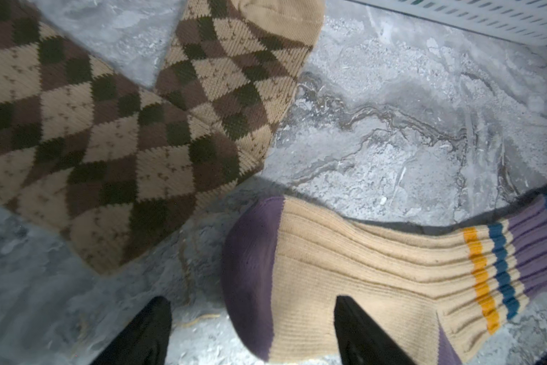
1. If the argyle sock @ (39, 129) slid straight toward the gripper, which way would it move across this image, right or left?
right
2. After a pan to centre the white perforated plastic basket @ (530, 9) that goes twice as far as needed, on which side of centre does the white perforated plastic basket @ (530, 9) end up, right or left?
left
